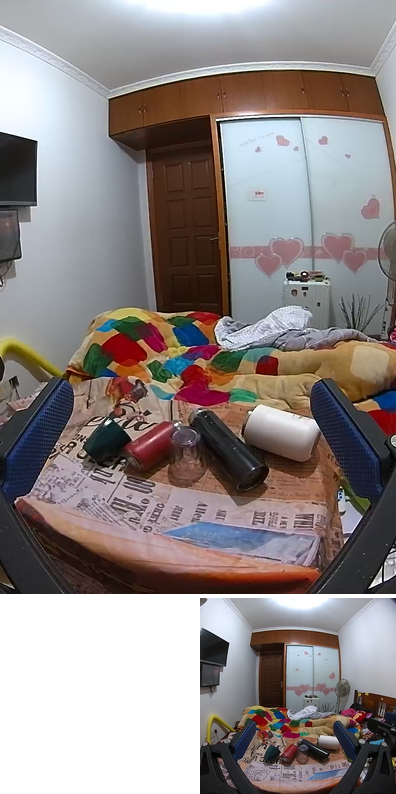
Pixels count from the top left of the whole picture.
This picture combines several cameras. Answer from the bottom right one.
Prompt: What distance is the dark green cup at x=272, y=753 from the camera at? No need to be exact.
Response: ~40 cm.

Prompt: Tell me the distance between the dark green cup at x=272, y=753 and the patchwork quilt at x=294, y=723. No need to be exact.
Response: ~63 cm.

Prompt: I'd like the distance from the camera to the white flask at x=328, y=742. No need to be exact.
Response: ~48 cm.

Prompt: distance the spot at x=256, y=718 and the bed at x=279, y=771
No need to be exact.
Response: ~68 cm.

